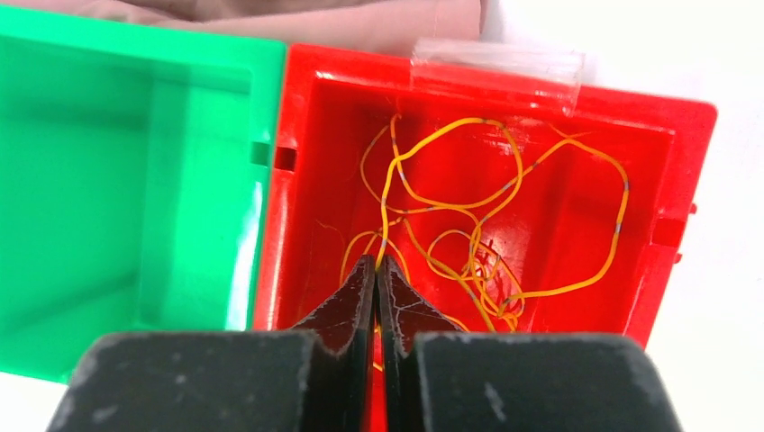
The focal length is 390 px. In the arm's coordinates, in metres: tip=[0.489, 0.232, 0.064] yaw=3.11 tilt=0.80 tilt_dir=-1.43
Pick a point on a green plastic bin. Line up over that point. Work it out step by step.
Green plastic bin: pixel (139, 105)
Spot straight below the gripper: (393, 241)
Error right in the image ≈ -0.131 m
Error up in the image ≈ 0.069 m
Image right, in the arm's axes = (cos(yaw), sin(yaw)) = (cos(3.11), sin(3.11)) = (-1.000, 0.032)
Image up, in the arm's axes = (-sin(yaw), cos(yaw)) = (-0.032, -1.000)
Move = error right · image right + error up · image up = -0.131 · (-1.000, 0.032) + 0.069 · (-0.032, -1.000) = (0.129, -0.073) m
New position = tip + move = (0.489, 0.232) + (0.129, -0.073) = (0.618, 0.159) m
Distance to move = √(0.129² + (-0.073)²) = 0.148 m
Lined up to begin with (within 0.02 m)? 0.148 ≥ 0.02, so no
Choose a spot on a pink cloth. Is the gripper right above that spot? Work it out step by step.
Pink cloth: pixel (375, 26)
Spot straight below the gripper: (393, 241)
Error right in the image ≈ -0.003 m
Error up in the image ≈ 0.091 m
Image right, in the arm's axes = (cos(yaw), sin(yaw)) = (cos(3.11), sin(3.11)) = (-1.000, 0.032)
Image up, in the arm's axes = (-sin(yaw), cos(yaw)) = (-0.032, -1.000)
Move = error right · image right + error up · image up = -0.003 · (-1.000, 0.032) + 0.091 · (-0.032, -1.000) = (0.000, -0.091) m
New position = tip + move = (0.489, 0.232) + (0.000, -0.091) = (0.489, 0.141) m
Distance to move = √(0.000² + (-0.091)²) = 0.091 m
Lined up (within 0.02 m)? 0.091 ≥ 0.02, so no
